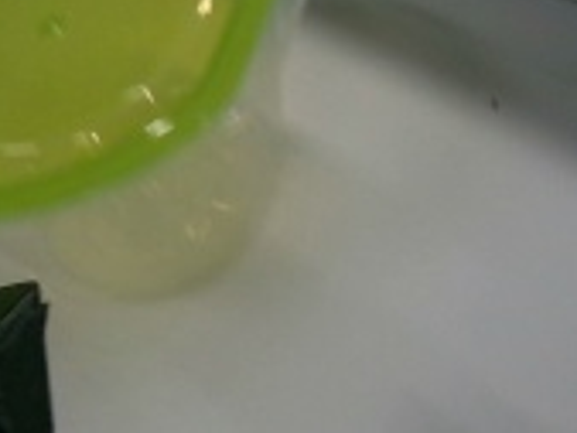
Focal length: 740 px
Where along the depth axis is the point at <151, 141>, counting from the camera, in inches? Digits only. 5.3
What's the range from the camera to the point at <418, 393>, in inches? Digits only. 6.3
In terms of distance to the camera, which is greater: the point at <199, 294> or the point at <209, 83>? point at <199, 294>
Please report the distance between the lens and the point at <390, 219>. [inches] Digits only. 7.3
Tell me how far into the scene the point at <384, 291> sits, measured from the camera. [inches] Digits only. 6.9
